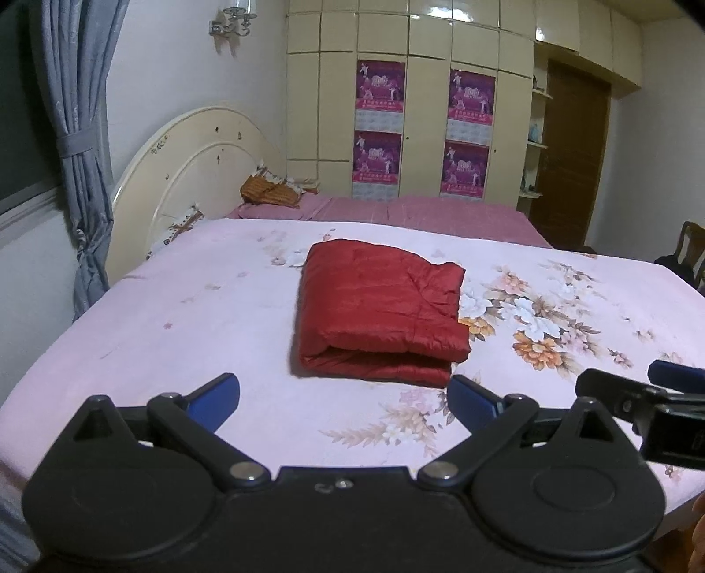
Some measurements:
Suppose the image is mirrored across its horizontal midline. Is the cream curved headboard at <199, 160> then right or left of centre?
left
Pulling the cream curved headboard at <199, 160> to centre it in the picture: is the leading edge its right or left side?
right
